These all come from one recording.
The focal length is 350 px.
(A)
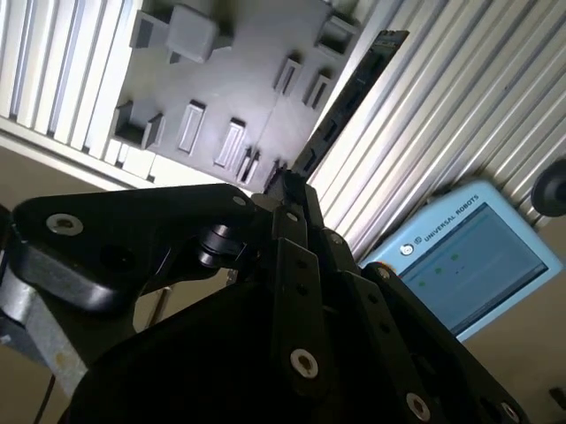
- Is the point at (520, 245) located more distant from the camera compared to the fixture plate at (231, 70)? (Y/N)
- Y
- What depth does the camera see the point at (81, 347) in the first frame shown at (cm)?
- 6.0 cm
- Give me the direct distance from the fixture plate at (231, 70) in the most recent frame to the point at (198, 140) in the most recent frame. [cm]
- 8.5 cm
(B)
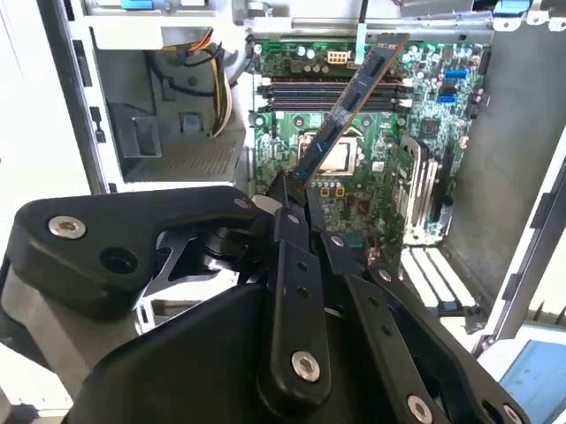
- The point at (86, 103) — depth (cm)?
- 22.5 cm
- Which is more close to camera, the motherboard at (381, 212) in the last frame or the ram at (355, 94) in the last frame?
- the ram
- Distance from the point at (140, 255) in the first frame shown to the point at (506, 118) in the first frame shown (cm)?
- 45.2 cm
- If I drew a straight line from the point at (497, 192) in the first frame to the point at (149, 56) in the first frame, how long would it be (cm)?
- 41.7 cm
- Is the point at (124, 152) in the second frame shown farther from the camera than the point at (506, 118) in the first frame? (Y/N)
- N
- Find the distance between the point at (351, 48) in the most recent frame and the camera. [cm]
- 34.6 cm
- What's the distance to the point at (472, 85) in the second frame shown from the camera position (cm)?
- 37.0 cm
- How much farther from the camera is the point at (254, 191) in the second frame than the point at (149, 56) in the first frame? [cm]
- 7.1 cm
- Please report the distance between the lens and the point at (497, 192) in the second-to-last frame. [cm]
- 41.0 cm
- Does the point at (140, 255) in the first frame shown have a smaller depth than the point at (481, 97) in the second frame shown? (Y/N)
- Y
